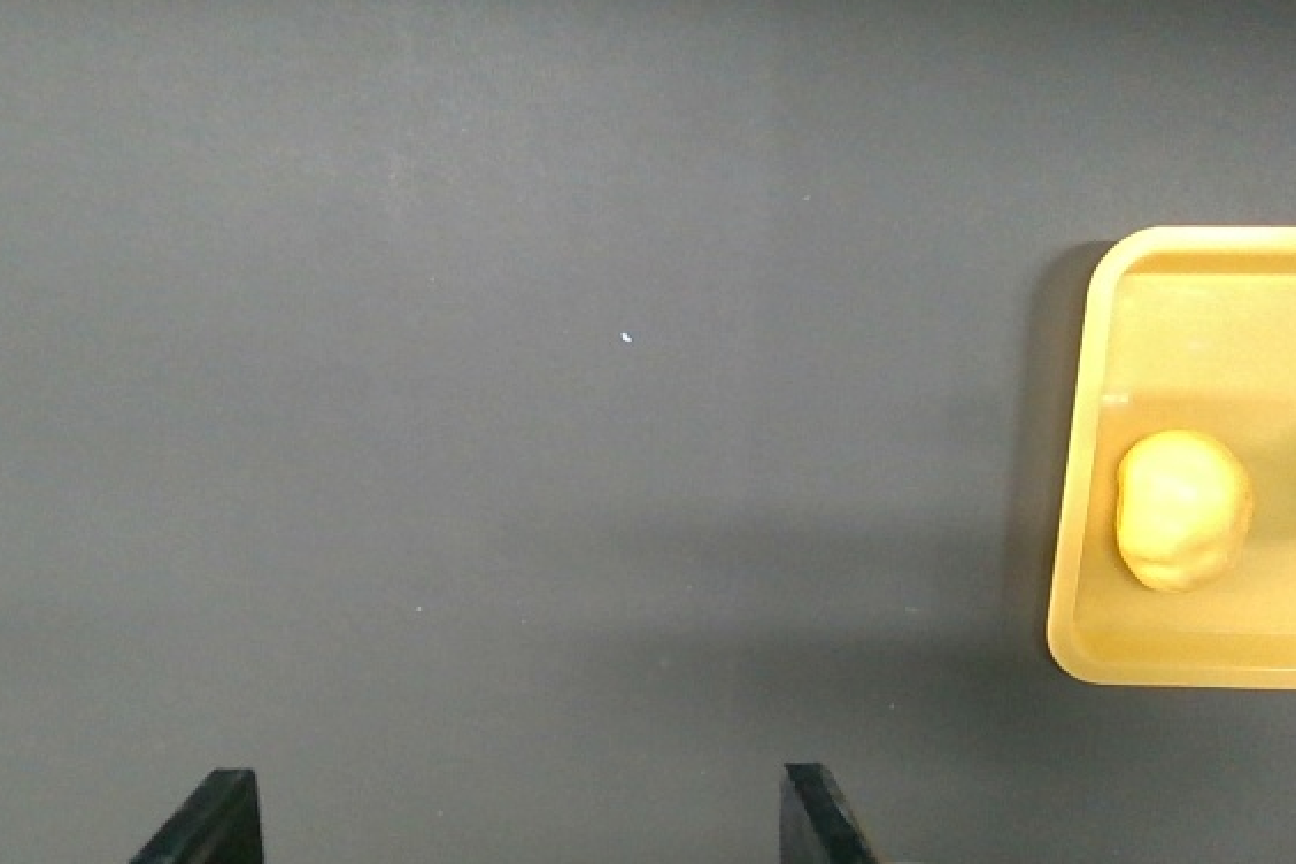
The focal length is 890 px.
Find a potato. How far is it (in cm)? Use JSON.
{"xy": [1182, 511], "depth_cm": 47.6}
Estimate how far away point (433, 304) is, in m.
0.527
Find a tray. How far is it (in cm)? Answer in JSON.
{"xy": [1191, 297], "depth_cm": 50.1}
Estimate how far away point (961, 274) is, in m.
0.508
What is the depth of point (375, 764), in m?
0.588
